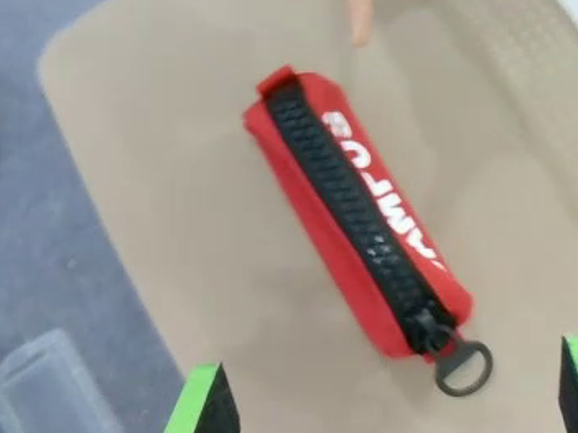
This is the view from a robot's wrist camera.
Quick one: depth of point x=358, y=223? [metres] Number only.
0.36

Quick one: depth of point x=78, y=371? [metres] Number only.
1.41

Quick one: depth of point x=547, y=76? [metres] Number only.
0.45

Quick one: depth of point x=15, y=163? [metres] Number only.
1.53

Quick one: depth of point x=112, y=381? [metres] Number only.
1.39

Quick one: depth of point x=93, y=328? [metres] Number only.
1.42

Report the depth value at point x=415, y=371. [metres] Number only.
0.43

